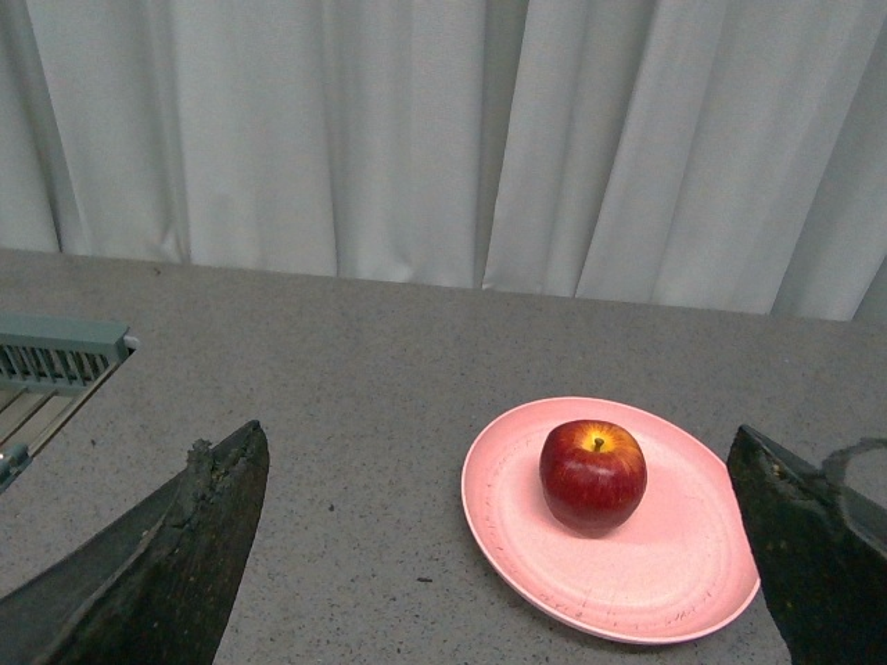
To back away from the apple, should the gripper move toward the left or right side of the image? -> left
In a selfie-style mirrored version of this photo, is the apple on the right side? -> no
